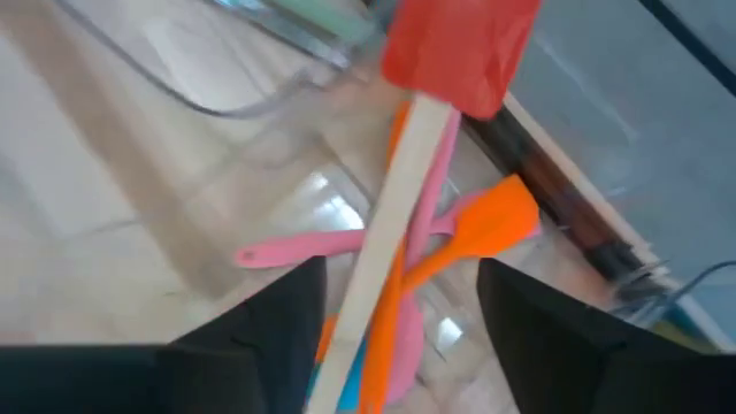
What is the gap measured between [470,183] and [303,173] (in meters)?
0.119

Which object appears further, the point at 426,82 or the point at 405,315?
the point at 405,315

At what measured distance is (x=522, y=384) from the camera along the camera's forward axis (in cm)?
8.1

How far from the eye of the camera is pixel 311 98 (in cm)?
27.0

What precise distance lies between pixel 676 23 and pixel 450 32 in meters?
0.280

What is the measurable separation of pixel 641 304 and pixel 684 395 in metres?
0.259

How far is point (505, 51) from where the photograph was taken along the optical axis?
0.173 m

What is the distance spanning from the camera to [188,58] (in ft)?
0.877

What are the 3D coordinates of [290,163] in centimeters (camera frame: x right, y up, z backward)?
(-5.5, 3.2, -25.9)

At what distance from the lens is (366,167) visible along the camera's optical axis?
0.264 metres

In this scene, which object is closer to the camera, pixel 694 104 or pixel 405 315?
pixel 405 315

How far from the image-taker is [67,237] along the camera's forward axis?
0.236 meters

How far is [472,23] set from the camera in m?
0.171

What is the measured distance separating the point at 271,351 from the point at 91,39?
30.7 cm

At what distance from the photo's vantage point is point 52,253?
23.4 centimetres

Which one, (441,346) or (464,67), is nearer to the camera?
(464,67)

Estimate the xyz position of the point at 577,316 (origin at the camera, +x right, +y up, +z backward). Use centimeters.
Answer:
(3.9, -2.0, -6.9)

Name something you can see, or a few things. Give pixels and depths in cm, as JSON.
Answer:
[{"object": "red-headed wooden-handled spatula", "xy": [405, 197], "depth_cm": 18.8}]
